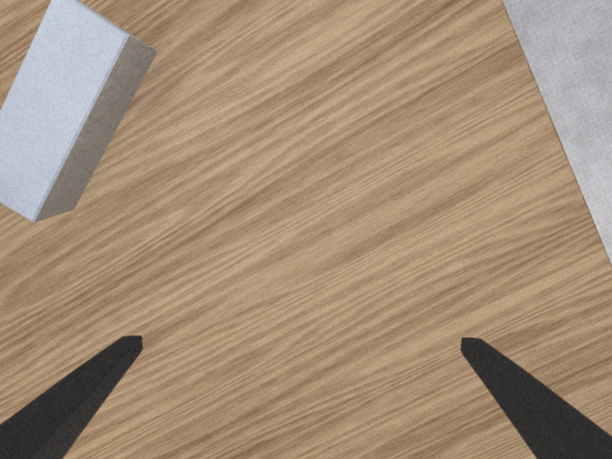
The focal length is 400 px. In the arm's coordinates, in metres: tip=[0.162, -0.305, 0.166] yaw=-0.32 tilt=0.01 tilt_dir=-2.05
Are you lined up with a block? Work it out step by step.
Block: pixel (65, 107)
Where the gripper would land: (303, 237)
Offset right in the image: about -0.093 m
Offset up in the image: about 0.060 m
Image right, in the arm's axes = (cos(yaw), sin(yaw)) = (cos(-0.32), sin(-0.32)) = (0.949, -0.315)
Image up, in the arm's axes = (-sin(yaw), cos(yaw)) = (0.315, 0.949)
Move = offset right * image right + offset up * image up = -0.093 * (0.949, -0.315) + 0.060 * (0.315, 0.949) = (-0.069, 0.086) m
Target = tip + move = (0.162, -0.305) + (-0.069, 0.086) = (0.093, -0.219) m
Length of the move = sqrt((-0.069)^2 + 0.086^2) = 0.110 m
Lined up (within 0.02 m)? 0.110 >= 0.02, so no
